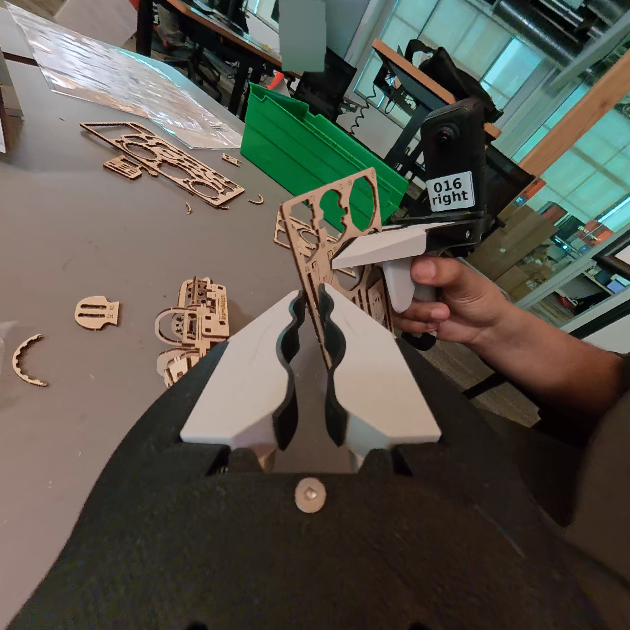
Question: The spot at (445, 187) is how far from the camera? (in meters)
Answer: 0.237

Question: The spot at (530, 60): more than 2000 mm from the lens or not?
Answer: Yes.

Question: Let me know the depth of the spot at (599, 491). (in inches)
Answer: 6.4

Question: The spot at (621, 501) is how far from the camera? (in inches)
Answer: 6.0

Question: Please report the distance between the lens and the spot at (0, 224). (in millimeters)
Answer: 182

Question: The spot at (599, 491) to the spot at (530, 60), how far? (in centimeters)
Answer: 735.6

